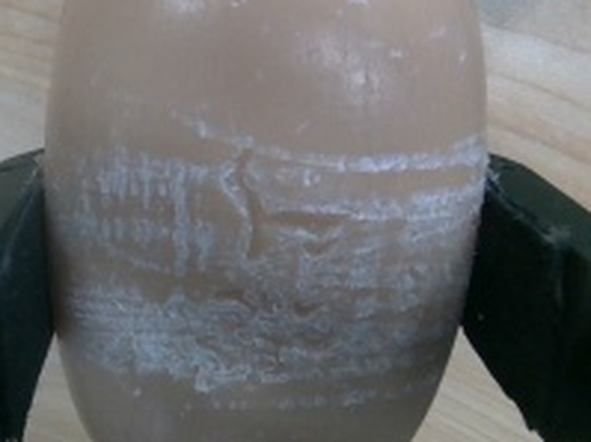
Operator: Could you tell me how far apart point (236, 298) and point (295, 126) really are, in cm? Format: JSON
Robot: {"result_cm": 2.1}
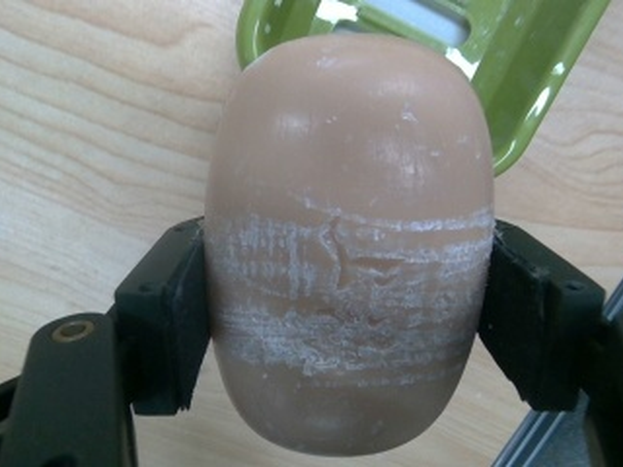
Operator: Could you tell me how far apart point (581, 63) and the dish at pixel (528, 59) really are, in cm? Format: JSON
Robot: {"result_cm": 4.0}
